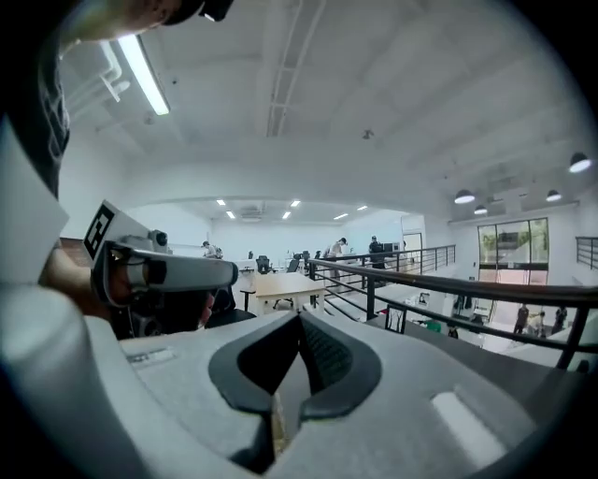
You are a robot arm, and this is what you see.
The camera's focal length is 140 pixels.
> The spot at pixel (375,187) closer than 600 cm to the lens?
Yep.
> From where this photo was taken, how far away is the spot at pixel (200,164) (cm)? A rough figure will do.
About 204 cm.
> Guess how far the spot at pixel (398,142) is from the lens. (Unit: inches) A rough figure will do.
Close to 104 in.
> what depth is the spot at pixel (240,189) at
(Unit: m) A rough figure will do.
Approximately 2.27 m.
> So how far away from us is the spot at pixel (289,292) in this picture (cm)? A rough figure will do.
Maybe 150 cm.
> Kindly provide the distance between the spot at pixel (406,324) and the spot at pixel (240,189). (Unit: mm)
Roughly 2706 mm in a straight line.
